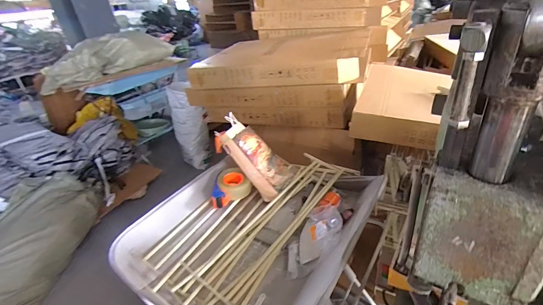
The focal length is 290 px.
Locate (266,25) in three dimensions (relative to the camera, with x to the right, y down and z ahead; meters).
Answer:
(-0.036, -0.920, 2.108)

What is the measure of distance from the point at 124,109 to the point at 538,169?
2.782 m

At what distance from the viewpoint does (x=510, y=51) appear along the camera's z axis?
0.610 ft

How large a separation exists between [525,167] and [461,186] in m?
0.068

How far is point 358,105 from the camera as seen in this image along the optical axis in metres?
1.179

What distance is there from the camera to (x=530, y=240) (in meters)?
0.212

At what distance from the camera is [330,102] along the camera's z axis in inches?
53.81

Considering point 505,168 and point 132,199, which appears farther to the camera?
point 132,199

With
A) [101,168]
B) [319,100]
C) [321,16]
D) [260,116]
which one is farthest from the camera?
[101,168]

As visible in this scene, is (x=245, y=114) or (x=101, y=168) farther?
(x=101, y=168)

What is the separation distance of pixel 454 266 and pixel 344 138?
3.824 ft

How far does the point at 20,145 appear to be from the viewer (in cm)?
220.1

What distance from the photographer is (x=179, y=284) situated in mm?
876

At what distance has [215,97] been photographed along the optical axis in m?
1.571

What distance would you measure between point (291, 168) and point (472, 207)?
3.585ft

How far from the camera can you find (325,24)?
6.364 feet

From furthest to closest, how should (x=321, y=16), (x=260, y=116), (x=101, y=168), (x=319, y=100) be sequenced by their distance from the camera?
(x=101, y=168) > (x=321, y=16) > (x=260, y=116) > (x=319, y=100)

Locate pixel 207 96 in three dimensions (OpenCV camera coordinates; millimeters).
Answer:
(-339, -299, 1574)

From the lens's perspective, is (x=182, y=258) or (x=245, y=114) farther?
(x=245, y=114)

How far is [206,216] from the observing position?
3.515ft

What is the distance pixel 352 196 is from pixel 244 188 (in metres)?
0.429

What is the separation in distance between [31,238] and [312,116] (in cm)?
190.3

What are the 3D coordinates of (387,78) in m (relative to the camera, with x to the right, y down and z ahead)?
(0.541, -0.346, 1.325)
